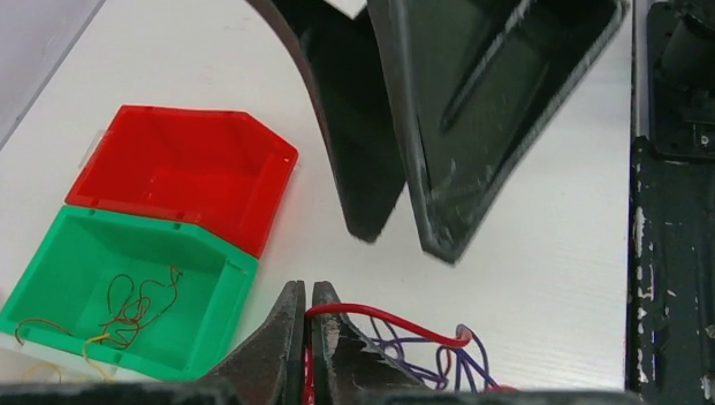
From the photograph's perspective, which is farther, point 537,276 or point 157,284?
point 157,284

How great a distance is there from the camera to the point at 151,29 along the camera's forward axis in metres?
0.676

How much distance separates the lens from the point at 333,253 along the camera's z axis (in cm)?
45.2

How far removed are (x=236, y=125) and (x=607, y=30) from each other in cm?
37.5

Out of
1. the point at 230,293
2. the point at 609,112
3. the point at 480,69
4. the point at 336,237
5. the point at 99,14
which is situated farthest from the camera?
the point at 99,14

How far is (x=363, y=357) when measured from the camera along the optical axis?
87 mm

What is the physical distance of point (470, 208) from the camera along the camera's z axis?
0.139m

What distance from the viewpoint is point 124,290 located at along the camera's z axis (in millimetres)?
454

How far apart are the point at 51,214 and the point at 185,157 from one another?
170 millimetres

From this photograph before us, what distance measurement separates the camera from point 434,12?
135 millimetres

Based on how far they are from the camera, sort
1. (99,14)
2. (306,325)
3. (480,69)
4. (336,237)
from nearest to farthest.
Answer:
(306,325), (480,69), (336,237), (99,14)

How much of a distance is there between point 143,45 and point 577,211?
0.569 m

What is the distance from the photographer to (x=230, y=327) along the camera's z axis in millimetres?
392

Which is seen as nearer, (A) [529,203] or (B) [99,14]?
(A) [529,203]

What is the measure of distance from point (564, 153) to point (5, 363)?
20.20 inches

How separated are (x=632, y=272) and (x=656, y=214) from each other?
5.7 cm

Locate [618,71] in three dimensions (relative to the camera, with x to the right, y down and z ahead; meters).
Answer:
(0.257, -0.128, 0.520)

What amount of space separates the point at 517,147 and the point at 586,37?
0.106 ft

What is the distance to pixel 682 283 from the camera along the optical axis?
1.308 ft

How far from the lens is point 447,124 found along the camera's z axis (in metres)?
0.136

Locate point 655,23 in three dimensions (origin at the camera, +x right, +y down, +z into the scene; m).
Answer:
(0.297, -0.179, 0.533)

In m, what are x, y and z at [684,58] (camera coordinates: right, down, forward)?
(0.283, -0.125, 0.463)
